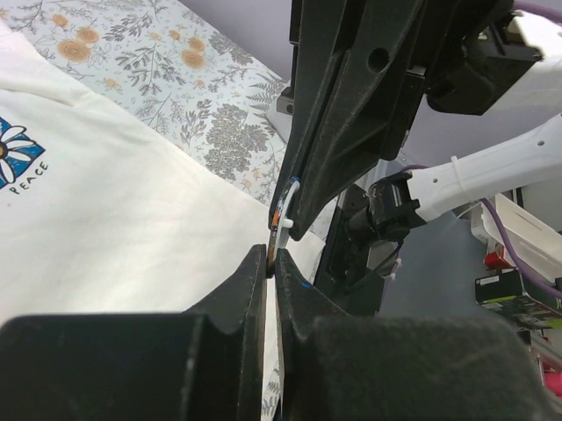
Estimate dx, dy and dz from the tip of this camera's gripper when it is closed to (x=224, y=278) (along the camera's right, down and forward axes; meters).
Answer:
(-0.064, 0.067, 0.304)

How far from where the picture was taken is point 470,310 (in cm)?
68.7

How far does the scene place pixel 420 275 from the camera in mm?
654

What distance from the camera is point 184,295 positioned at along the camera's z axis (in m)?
0.420

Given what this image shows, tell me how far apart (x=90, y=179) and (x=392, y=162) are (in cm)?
59.4

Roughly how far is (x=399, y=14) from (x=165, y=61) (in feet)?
1.678

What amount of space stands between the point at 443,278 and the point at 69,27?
0.779 meters

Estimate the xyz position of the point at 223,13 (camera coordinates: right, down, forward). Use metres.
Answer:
(-0.098, -0.386, 0.658)

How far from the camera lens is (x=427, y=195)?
465 millimetres

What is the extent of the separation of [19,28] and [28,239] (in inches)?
11.96

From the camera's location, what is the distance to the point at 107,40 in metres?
0.521

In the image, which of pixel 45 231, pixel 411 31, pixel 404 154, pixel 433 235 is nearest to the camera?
pixel 411 31

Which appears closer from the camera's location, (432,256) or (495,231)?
(432,256)

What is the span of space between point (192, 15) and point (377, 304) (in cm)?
61.8

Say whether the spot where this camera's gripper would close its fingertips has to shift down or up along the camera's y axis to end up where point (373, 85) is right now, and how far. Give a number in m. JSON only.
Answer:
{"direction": "up", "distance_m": 0.071}

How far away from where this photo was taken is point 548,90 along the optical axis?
0.285 metres

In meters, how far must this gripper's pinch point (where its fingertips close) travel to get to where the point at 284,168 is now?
0.038

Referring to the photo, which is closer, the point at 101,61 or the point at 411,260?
the point at 101,61

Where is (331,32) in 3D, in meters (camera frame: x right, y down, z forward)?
(0.024, -0.076, 0.144)

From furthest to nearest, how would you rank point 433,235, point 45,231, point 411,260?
1. point 433,235
2. point 411,260
3. point 45,231

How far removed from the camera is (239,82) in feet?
2.051

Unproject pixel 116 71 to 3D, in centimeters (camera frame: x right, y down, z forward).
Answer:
(-23.4, -21.1, 50.5)

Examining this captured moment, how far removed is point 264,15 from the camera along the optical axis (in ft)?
2.102

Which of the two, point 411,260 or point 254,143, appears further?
point 411,260

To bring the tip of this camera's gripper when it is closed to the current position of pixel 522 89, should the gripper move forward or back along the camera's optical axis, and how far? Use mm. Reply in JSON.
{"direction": "forward", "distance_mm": 125}

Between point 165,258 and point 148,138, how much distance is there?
0.172 m

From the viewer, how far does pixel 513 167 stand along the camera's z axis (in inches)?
15.86
